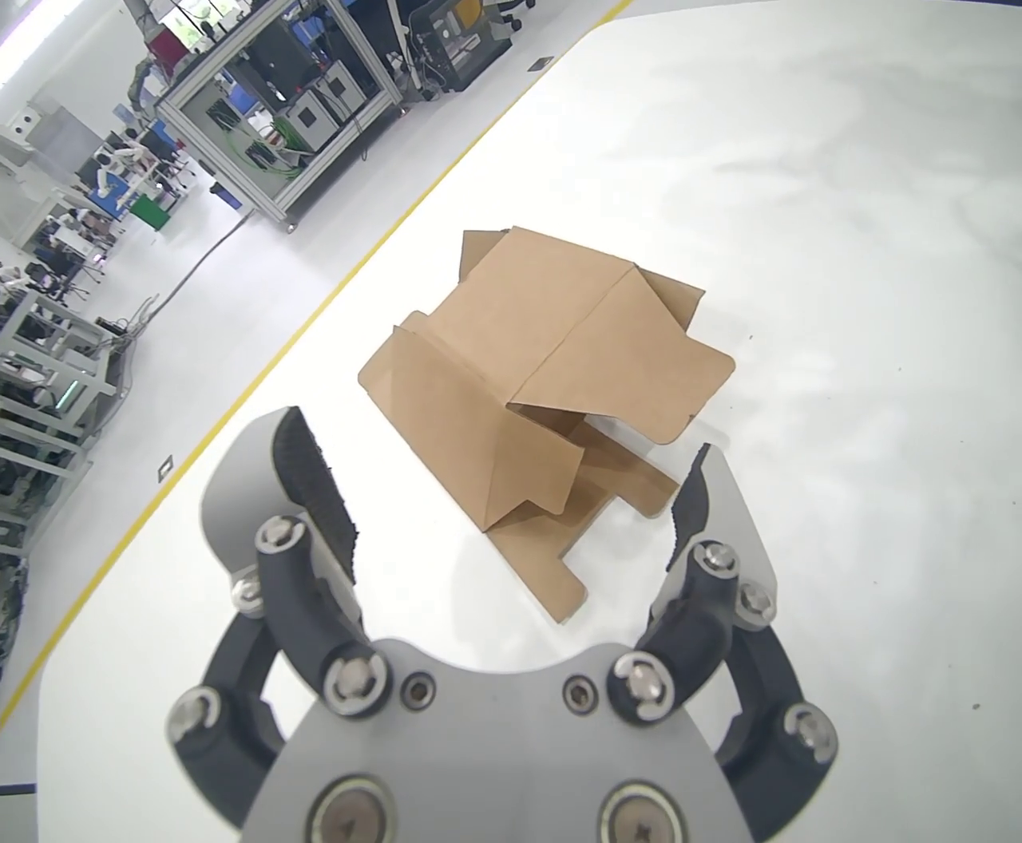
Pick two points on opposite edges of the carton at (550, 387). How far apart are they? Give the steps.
Physical size ≈ 14.0 cm
Edges: (461, 507), (640, 268)
Size in the image = √((640 − 461)² + (507 − 268)²) = 299 px
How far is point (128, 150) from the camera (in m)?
4.962
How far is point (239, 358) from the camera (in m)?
2.006
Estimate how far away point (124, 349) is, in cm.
319.4
